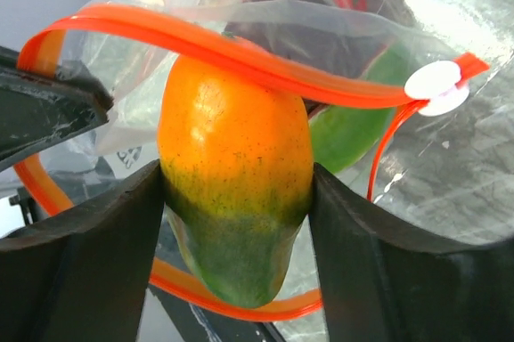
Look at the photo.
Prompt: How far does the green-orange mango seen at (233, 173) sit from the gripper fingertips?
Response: 3.7 cm

